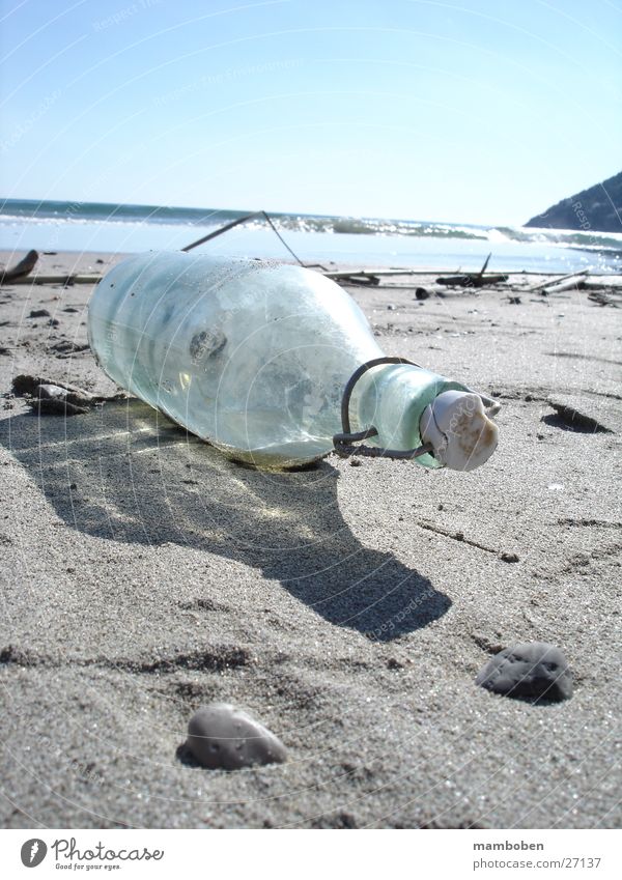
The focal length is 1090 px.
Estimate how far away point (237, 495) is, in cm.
45.8
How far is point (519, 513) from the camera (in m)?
0.45
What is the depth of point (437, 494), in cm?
47.2
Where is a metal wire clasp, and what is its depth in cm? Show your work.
Pixel: (354, 438)
Edge pixels: (367, 361), (371, 457)
Span in the image = √((371 − 367)² + (457 − 361)²) = 96 px
Actual span ≈ 3.5 cm
Depth = focal length × actual span / span in the image = 1090 × 3.5 / 96 = 39.7 cm
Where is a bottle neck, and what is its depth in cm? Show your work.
Pixel: (398, 404)
Edge pixels: (377, 446), (417, 367)
Span in the image = √((417 − 377)² + (446 − 367)²) = 89 px
Actual span ≈ 3.1 cm
Depth = focal length × actual span / span in the image = 1090 × 3.1 / 89 = 38.0 cm
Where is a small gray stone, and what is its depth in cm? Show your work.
Pixel: (231, 739)
Edge pixels: (188, 727), (286, 755)
Span in the image = √((286 − 188)² + (755 − 727)²) = 102 px
Actual span ≈ 2.9 cm
Depth = focal length × actual span / span in the image = 1090 × 2.9 / 102 = 31.0 cm
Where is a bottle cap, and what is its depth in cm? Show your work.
Pixel: (459, 430)
Edge pixels: (437, 396), (480, 463)
Span in the image = √((480 − 437)² + (463 − 396)²) = 80 px
Actual span ≈ 2.7 cm
Depth = focal length × actual span / span in the image = 1090 × 2.7 / 80 = 36.8 cm
